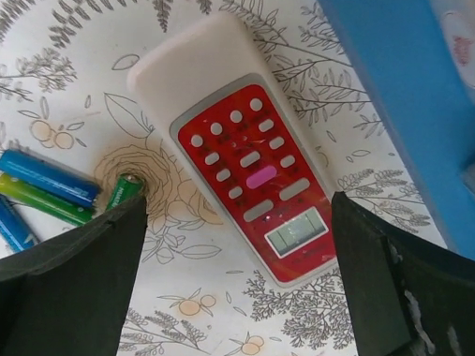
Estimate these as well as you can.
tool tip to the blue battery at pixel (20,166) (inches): 4
